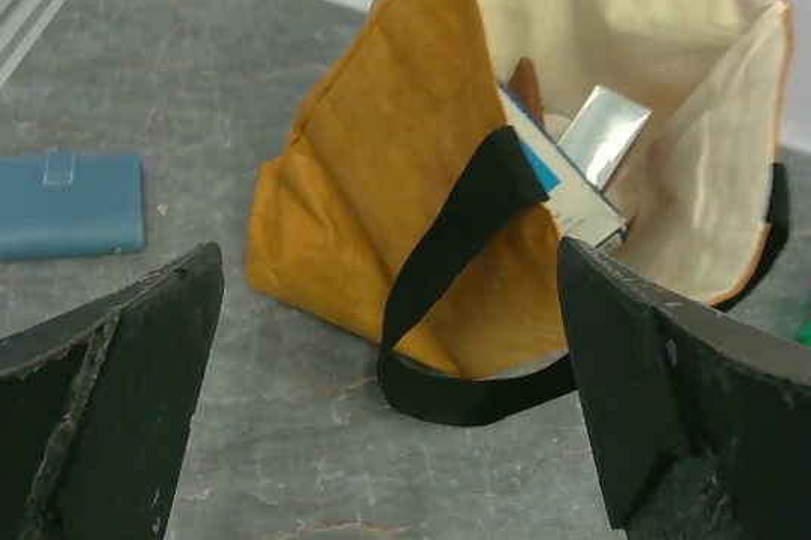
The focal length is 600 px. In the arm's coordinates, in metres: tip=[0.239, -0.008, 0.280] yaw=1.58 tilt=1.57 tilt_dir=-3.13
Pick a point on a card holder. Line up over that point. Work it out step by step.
Card holder: pixel (59, 203)
Going straight down, the gripper lands at: (245, 501)
Offset right in the image ≈ -0.154 m
Offset up in the image ≈ 0.166 m
Image right, in the arm's axes = (cos(yaw), sin(yaw)) = (cos(1.58), sin(1.58)) = (-0.009, 1.000)
Image up, in the arm's axes = (-sin(yaw), cos(yaw)) = (-1.000, -0.009)
Move = offset right × image right + offset up × image up = -0.154 × (-0.009, 1.000) + 0.166 × (-1.000, -0.009) = (-0.165, -0.155) m
Target = tip + move = (0.239, -0.008) + (-0.165, -0.155) = (0.074, -0.163) m
Length of the move = √((-0.165)² + (-0.155)²) = 0.226 m
Lined up to begin with (within 0.02 m)? 0.226 ≥ 0.02, so no
